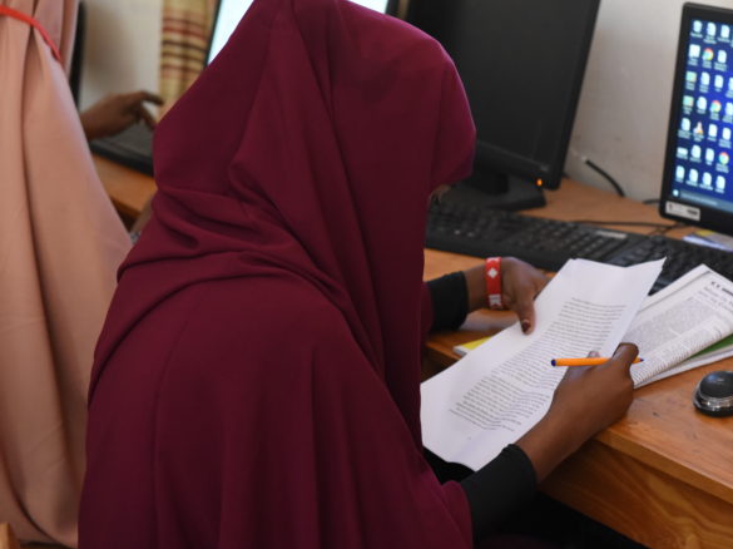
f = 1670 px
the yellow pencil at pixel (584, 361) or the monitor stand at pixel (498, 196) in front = The yellow pencil.
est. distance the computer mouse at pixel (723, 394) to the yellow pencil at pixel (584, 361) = 18 centimeters.
